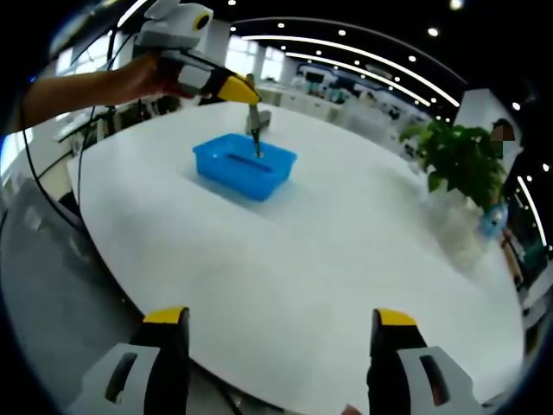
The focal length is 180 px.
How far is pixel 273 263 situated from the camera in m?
0.22

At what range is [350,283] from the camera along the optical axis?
8.56 inches

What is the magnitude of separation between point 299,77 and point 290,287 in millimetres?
5546

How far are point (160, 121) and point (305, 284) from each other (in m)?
0.80

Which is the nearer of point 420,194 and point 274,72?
point 420,194

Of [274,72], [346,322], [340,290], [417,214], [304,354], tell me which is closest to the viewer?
[304,354]

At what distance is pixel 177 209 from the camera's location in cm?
25.0

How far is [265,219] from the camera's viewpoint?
0.898ft

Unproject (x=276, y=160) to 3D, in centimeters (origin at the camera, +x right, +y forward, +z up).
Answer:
(-0.4, 35.8, 11.9)

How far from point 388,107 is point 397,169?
185.35 inches

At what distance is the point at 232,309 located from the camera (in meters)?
0.17

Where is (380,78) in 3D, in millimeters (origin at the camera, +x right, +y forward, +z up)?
(2714, 3203, 3766)

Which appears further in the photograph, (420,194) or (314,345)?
(420,194)

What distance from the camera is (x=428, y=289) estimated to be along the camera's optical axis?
0.22 meters

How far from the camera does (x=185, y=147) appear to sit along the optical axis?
15.95 inches

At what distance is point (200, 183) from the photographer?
0.31 metres

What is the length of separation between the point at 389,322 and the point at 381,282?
17.7 cm

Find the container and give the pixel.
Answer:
[245,165]
